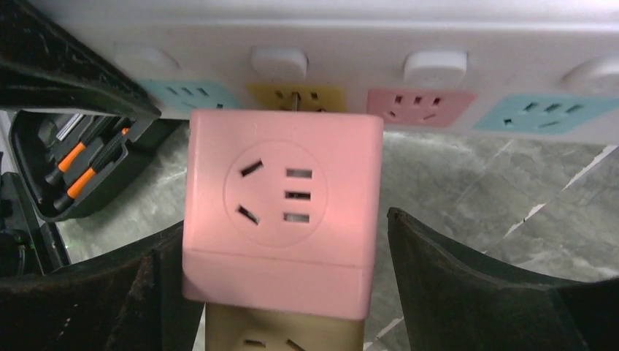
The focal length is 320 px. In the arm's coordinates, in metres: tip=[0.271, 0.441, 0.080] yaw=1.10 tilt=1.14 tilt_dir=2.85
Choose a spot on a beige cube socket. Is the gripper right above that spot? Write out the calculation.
Beige cube socket: pixel (244, 329)
Where the gripper would land: (303, 213)
Gap right in the image ≈ 0.000 m
Gap up in the image ≈ -0.042 m
Image right, in the arm's axes = (cos(yaw), sin(yaw)) = (cos(1.10), sin(1.10)) = (0.454, 0.891)
Image up, in the arm's axes = (-sin(yaw), cos(yaw)) = (-0.891, 0.454)
Move = gap right * image right + gap up * image up = 0.000 * (0.454, 0.891) + (-0.042) * (-0.891, 0.454) = (0.037, -0.019) m
New position = tip + move = (0.271, 0.441) + (0.037, -0.019) = (0.308, 0.422) m
Distance to move = sqrt(0.037^2 + (-0.019)^2) = 0.042 m
Lined up (within 0.02 m)? 0.042 >= 0.02, so no
